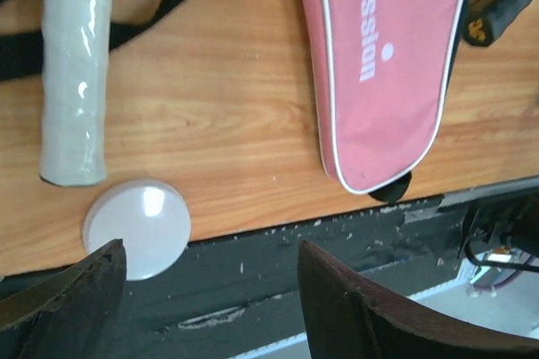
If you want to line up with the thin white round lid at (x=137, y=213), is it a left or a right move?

Left.

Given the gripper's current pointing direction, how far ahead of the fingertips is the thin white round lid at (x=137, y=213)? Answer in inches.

2.2 in.

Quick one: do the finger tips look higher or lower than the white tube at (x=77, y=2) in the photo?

Lower.

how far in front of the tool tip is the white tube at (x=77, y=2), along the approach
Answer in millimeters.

71 mm.

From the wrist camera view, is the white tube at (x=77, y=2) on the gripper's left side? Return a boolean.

True

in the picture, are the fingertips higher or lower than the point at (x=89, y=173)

Lower.

